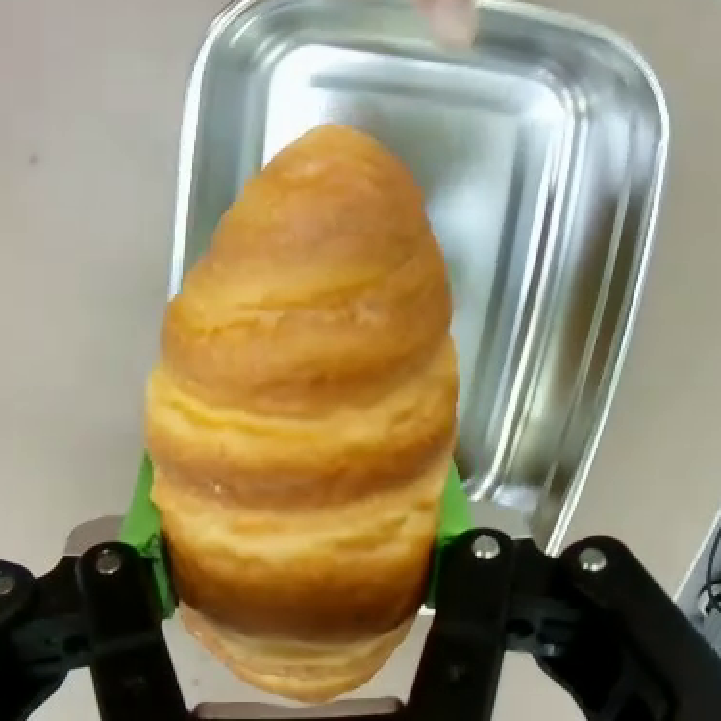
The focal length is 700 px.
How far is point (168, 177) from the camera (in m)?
0.23
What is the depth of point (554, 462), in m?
0.20
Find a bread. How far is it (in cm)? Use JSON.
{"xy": [304, 377], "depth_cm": 10.4}
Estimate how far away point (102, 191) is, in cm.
23.5
